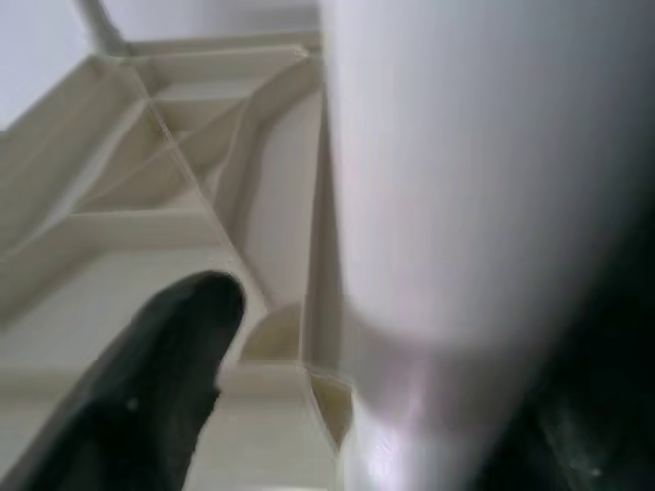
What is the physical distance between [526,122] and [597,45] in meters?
0.02

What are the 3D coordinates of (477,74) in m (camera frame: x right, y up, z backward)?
(0.029, 0.032, -0.080)

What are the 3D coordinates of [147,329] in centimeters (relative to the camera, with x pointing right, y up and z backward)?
(-2.9, -1.5, -6.8)

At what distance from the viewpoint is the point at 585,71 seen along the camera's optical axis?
0.242 feet

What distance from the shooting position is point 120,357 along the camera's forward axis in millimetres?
63

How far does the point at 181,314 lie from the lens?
0.07 m

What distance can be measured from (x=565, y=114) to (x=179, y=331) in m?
0.08

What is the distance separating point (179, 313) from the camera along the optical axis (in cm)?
7.3

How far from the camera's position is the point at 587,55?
0.239ft

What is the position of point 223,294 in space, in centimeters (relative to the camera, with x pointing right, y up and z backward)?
(-2.2, -1.1, -8.7)

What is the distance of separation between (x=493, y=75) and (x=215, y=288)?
2.70 inches

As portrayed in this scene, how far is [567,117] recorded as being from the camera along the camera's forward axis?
0.253ft

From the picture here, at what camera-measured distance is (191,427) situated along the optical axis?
72mm

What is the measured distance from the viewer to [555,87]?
76 mm

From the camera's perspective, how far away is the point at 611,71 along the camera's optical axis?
72 mm
